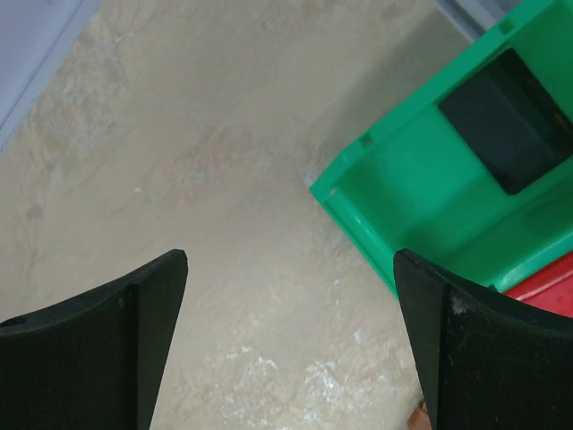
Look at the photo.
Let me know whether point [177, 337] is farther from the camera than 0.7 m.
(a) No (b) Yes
a
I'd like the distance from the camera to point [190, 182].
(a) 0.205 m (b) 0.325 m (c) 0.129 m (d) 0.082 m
b
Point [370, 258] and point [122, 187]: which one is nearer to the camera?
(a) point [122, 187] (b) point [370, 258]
b
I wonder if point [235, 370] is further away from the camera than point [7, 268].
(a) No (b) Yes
a
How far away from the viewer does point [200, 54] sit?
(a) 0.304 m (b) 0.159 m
a
